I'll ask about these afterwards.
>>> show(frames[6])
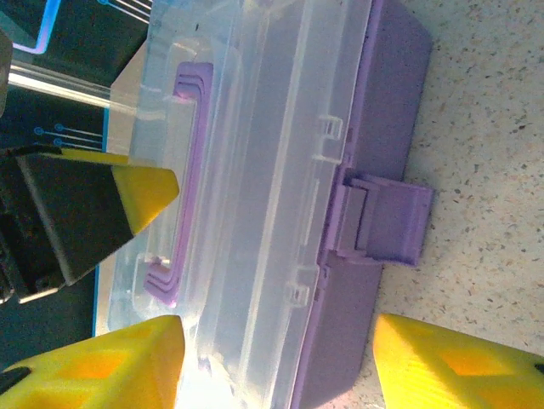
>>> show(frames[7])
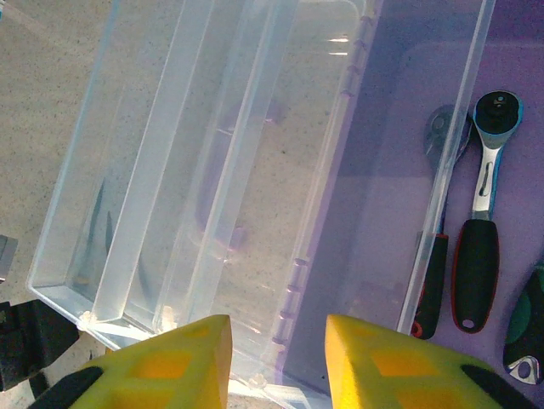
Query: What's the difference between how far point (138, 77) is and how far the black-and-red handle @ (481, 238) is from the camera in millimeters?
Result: About 182 millimeters.
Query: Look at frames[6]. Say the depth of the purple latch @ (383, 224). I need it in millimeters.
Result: It's about 180 millimeters away.
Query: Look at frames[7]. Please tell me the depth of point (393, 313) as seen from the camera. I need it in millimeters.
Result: It's roughly 228 millimeters from the lens.
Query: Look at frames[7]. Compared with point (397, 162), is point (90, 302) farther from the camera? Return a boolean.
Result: false
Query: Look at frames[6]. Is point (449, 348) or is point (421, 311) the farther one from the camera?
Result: point (421, 311)
